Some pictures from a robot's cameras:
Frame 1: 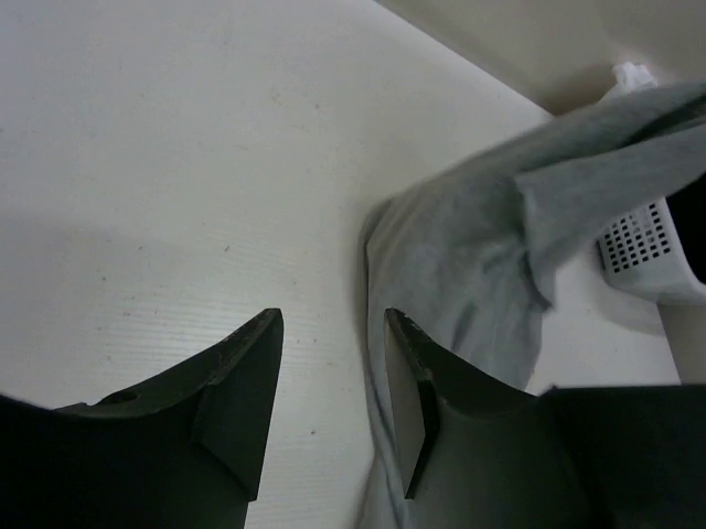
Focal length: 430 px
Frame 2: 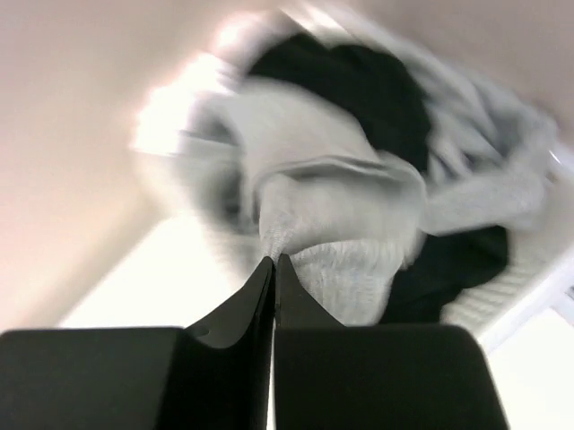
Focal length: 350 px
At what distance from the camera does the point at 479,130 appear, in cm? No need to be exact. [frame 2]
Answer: 28 cm or so.
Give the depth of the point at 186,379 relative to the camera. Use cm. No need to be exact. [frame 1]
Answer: Roughly 9 cm from the viewpoint.
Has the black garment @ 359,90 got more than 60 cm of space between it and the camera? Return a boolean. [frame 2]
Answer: false
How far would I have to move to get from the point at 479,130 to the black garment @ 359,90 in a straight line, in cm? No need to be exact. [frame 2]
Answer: Around 11 cm, point to point.
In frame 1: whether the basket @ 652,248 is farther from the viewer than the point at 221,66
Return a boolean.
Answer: true
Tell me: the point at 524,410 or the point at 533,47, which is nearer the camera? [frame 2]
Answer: The point at 533,47 is nearer the lens.
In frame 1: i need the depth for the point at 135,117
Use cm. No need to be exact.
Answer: Maybe 29 cm.
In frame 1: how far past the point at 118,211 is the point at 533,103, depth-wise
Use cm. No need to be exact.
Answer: By about 41 cm.
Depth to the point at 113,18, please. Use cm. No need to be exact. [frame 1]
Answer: That's 30 cm.
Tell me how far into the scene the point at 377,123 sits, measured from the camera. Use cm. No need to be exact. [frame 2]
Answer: Looks like 30 cm.
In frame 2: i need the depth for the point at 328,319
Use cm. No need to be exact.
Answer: About 8 cm.
